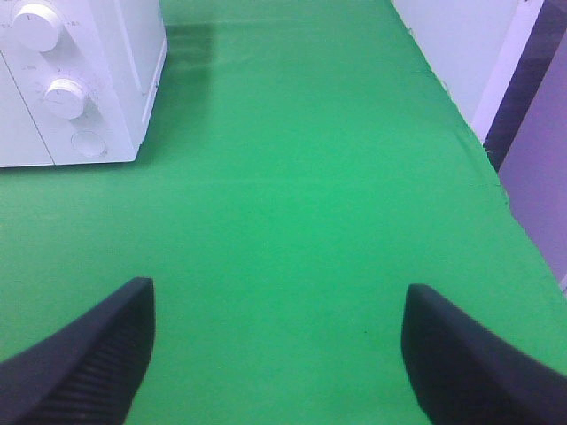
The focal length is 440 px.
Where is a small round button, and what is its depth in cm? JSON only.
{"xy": [89, 143], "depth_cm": 49.8}
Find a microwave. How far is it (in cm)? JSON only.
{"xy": [81, 61], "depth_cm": 43.0}
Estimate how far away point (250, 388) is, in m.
0.349
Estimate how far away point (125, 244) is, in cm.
45.1
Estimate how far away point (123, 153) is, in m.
0.512
